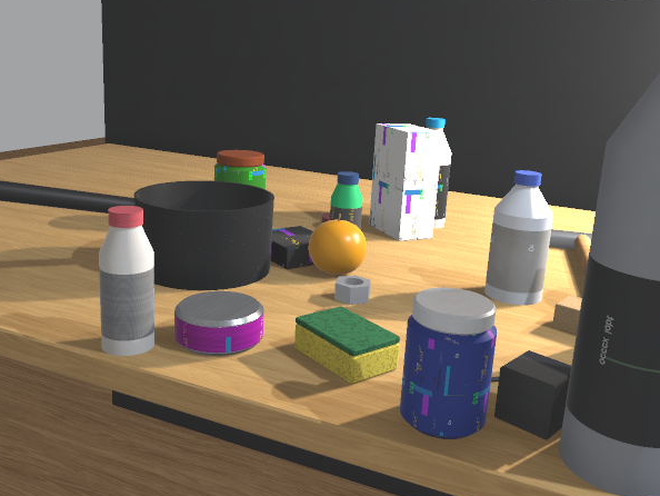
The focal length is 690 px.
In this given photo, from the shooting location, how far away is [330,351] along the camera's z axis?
0.624m

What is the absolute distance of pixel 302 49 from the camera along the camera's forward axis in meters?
1.489

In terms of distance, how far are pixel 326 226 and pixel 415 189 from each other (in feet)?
0.734

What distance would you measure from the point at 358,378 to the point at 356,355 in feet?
0.078

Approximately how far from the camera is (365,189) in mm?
1400

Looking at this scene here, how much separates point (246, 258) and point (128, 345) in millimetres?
216

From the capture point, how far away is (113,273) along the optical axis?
2.021 ft

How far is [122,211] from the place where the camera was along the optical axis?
615mm

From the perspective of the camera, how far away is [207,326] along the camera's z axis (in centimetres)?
63.6

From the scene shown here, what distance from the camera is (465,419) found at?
1.720 feet

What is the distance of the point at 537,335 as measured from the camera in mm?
734

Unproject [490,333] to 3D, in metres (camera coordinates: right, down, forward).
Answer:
(0.120, 0.063, 0.520)

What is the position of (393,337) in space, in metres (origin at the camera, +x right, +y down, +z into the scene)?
(0.058, 0.081, 0.629)

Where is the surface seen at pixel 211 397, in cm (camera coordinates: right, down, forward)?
(-9.9, 12.5, 58.9)

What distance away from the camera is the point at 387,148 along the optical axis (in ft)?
3.479

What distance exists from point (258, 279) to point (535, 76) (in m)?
0.755
